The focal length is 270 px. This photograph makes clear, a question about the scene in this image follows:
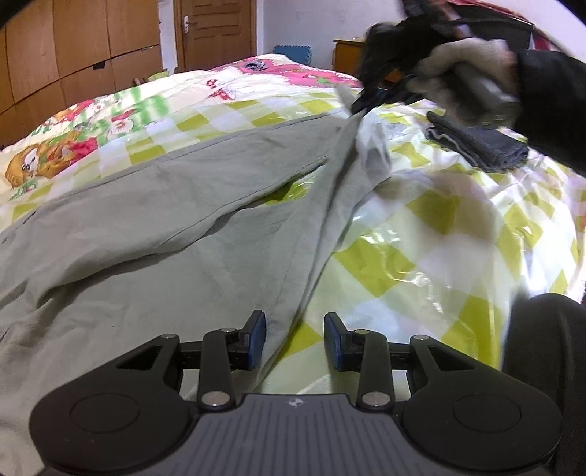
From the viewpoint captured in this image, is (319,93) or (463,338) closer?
(463,338)

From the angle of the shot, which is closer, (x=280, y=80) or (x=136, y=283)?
(x=136, y=283)

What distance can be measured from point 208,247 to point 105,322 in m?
0.092

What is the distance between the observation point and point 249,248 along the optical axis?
0.192 m

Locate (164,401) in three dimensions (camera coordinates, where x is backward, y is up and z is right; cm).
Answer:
(-5.3, -3.6, -3.1)

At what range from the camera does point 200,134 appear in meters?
0.424

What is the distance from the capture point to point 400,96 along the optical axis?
217 mm

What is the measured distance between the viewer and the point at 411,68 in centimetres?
18.6

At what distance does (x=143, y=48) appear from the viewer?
1365 millimetres

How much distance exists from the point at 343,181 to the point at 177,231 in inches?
5.43

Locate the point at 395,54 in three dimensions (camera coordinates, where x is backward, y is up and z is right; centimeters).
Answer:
(-17.6, 17.0, 8.6)

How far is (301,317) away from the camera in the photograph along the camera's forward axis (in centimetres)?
15.2

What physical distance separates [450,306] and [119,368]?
0.592ft

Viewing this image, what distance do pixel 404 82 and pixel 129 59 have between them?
2157 millimetres

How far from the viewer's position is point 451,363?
0.240 feet

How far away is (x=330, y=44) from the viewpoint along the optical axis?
5.963ft

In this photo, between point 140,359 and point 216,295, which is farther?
point 216,295

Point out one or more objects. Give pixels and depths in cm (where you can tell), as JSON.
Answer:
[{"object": "door", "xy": [216, 33], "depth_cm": 199.5}, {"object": "wooden nightstand", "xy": [348, 55], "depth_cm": 131.5}, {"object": "folded dark grey garment", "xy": [480, 146]}, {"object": "yellow-checked cartoon sheet", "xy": [439, 227]}]
